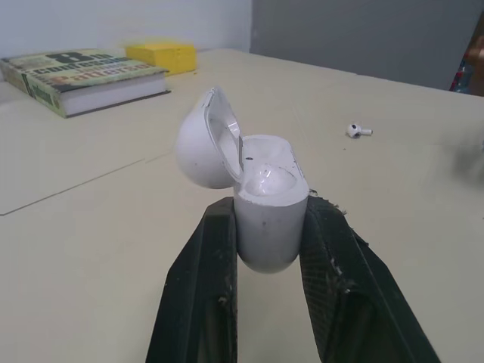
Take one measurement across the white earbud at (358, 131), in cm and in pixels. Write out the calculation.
Physical size ~ 3.1 cm
Edges: (346, 131), (372, 131)
Size in pixels = 372 - 346 = 26 px
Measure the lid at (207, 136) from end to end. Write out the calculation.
Physical size ~ 2.9 cm
Edges: (207, 92), (209, 188)
Size in pixels = sqrt((209 - 207)**2 + (188 - 92)**2) = 96 px
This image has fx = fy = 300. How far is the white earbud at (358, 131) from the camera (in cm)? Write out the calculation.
Depth = focal length * physical size / size in pixels = 300 * 3.1 / 26 = 35.8 cm
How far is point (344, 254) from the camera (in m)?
0.066
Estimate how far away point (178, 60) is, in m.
0.576
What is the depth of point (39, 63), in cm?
48.0
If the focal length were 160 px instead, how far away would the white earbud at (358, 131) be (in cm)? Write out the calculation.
Depth = focal length * physical size / size in pixels = 160 * 3.1 / 26 = 19.1 cm
